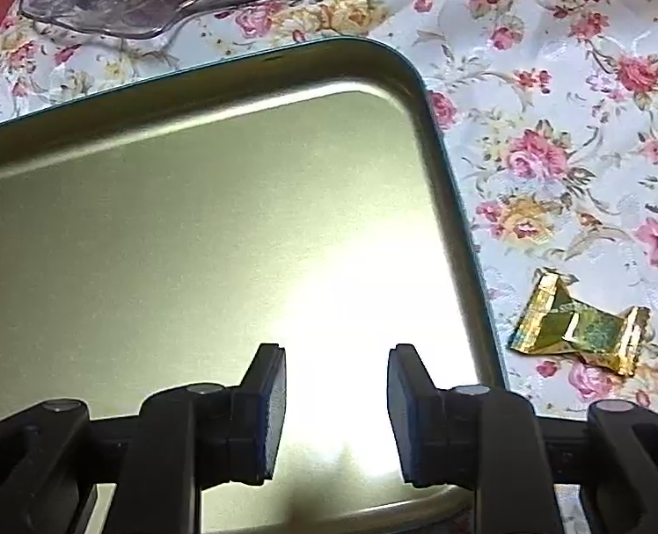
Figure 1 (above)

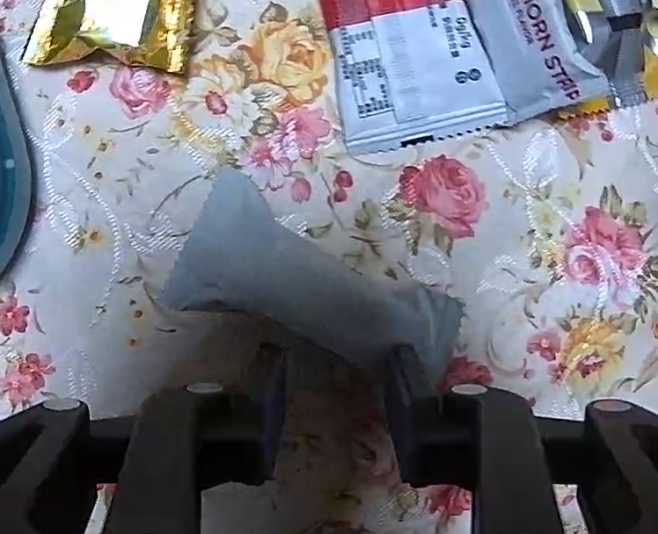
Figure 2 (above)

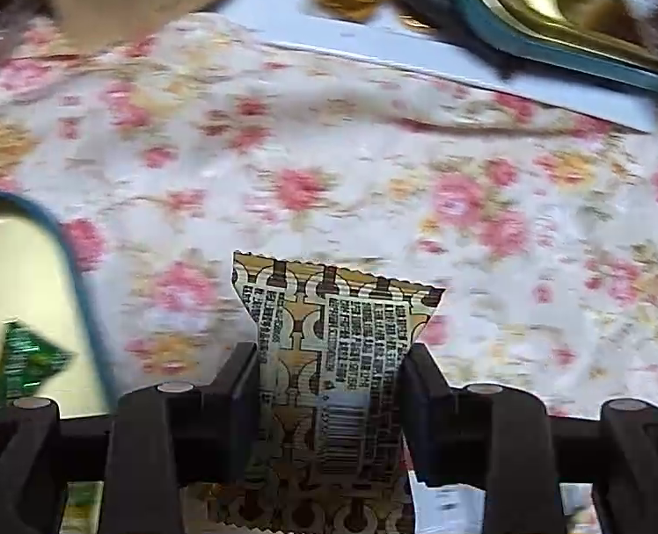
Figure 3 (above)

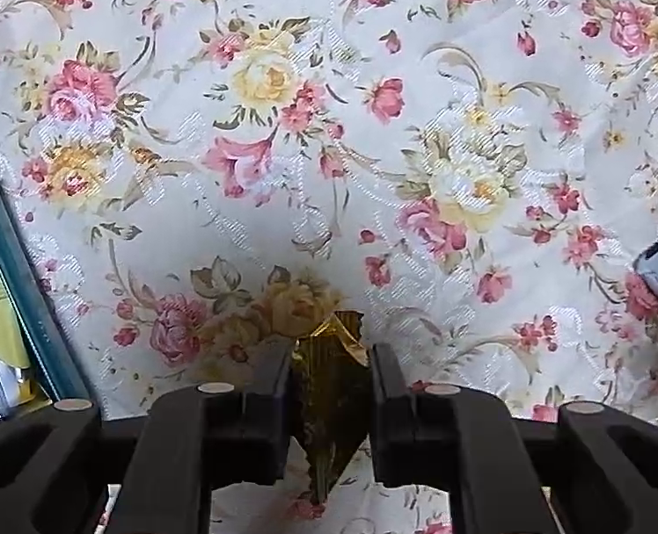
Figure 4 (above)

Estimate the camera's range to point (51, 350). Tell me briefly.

I'd say 21.8 cm.

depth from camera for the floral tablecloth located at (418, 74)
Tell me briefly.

24.7 cm or so.

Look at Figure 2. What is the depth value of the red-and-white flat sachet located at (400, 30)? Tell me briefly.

Somewhere near 18.1 cm.

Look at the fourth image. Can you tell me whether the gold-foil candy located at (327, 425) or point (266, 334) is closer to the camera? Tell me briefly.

The gold-foil candy located at (327, 425), by the look of it.

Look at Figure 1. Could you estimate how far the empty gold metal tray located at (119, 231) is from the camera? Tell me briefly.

Maybe 30.4 cm.

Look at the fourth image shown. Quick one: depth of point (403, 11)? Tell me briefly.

24.5 cm from the camera.

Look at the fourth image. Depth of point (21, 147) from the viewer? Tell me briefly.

Roughly 23.6 cm from the viewpoint.

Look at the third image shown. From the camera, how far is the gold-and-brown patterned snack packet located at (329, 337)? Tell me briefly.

Somewhere near 14.8 cm.

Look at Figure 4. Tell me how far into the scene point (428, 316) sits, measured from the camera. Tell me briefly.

The depth is 25.0 cm.

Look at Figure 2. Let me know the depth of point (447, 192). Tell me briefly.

Estimated at 19.4 cm.

